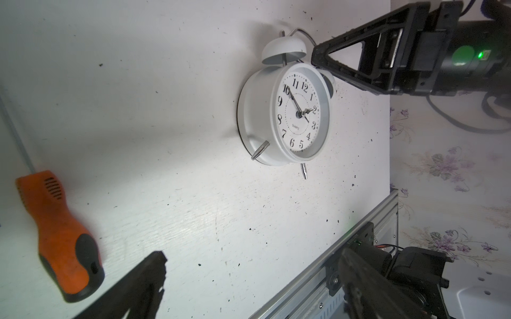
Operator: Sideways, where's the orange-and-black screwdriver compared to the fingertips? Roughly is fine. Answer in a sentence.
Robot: It comes to 0.12 meters to the left.
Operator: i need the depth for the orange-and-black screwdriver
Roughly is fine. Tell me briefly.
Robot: Depth: 0.11 meters.
